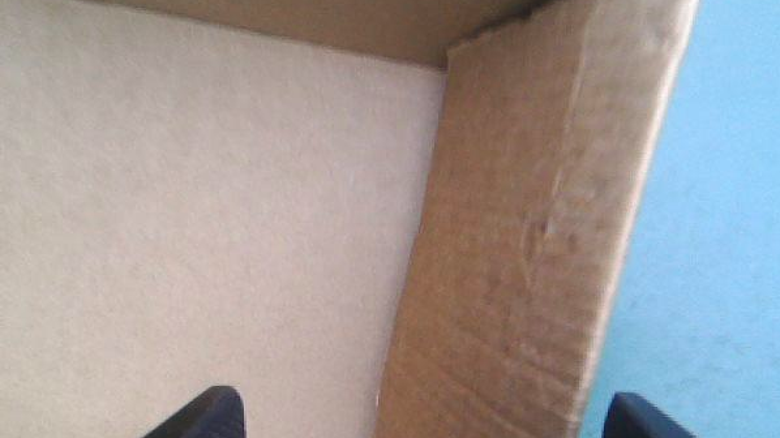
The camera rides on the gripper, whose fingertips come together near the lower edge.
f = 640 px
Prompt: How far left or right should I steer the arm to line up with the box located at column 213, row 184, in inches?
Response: 3.0 inches left.

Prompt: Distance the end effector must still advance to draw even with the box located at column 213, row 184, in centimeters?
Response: Close to 13.2 centimeters.

